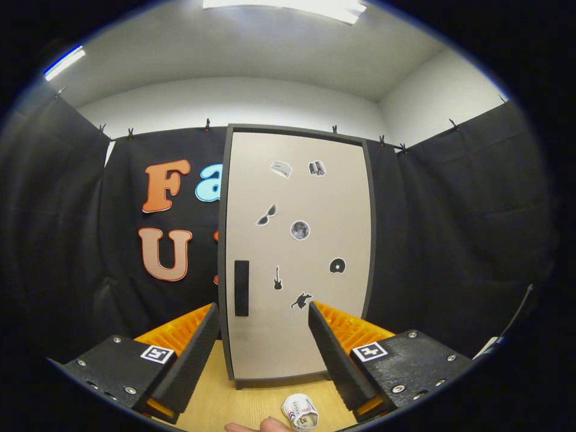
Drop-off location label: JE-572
Q1. is the point at <277, 280> further away than 700 millimetres from cam
Return a boolean.
A1. false

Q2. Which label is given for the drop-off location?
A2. JE-572

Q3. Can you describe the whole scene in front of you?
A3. A pale door or panel with a dark frame stands upright on a light wood-coloured surface, with black curtains hung around it and large cut-out letters on the left. Two dark gripper jaws with orange inner parts reach in from the lower corners. Fingertips and a small pale object with printing on it are visible at the bottom.

Q4. How far is the disc at <337, 266> to the cabinet door at <296, 251>?
A4. about 104 millimetres

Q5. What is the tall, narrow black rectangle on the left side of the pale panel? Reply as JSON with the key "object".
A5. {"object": "door handle"}

Q6. Is the spot at <414, 135> further away from the camera than the cabinet door at <296, 251>? Return a boolean.
A6. true

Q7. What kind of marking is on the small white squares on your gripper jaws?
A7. Black, blocky marker patterns

